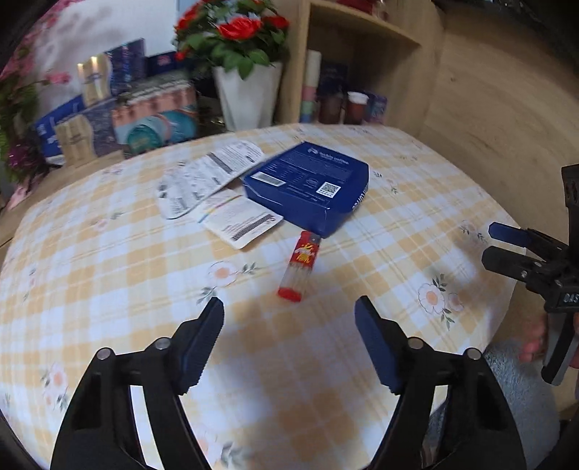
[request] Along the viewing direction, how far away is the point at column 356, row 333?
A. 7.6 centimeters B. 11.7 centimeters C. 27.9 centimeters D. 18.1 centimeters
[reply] D
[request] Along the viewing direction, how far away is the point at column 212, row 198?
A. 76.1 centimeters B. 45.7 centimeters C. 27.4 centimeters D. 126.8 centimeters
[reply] C
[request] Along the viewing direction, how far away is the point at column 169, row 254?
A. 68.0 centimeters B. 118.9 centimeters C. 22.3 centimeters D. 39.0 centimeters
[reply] C
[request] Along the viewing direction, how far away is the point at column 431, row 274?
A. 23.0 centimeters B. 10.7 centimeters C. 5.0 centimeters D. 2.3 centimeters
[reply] A
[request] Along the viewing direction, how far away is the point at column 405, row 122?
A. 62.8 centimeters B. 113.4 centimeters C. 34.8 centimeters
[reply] A
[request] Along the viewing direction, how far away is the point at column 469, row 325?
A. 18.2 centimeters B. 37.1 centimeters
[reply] A
